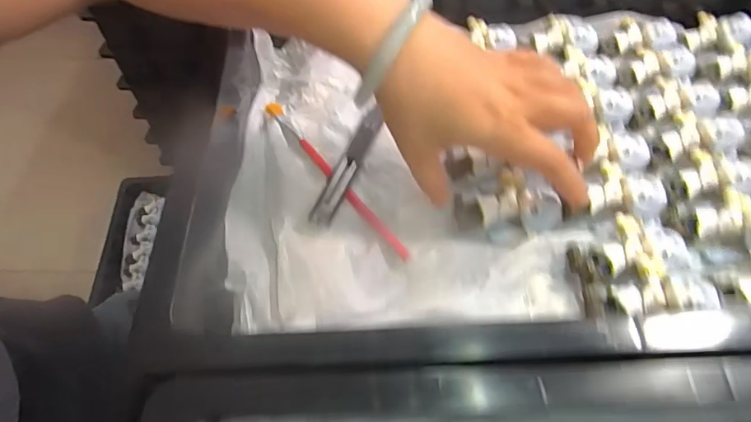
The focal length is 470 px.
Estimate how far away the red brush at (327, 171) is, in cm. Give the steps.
Edges: (268, 103), (406, 261)
Real size parallel to the image plane ~ 14.2 cm
Size in pixels = sqrt((406 - 268)**2 + (261 - 103)**2) = 210 px
Distance from the camera = focal length * real size / size in pixels = 470 * 14.2 / 210 = 31.8 cm
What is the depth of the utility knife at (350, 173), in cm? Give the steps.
Edges: (380, 107), (316, 224)
Real size parallel to the image plane ~ 9.0 cm
Size in pixels = sqrt((380 - 316)**2 + (224 - 107)**2) = 133 px
Distance from the camera = focal length * real size / size in pixels = 470 * 9.0 / 133 = 31.8 cm
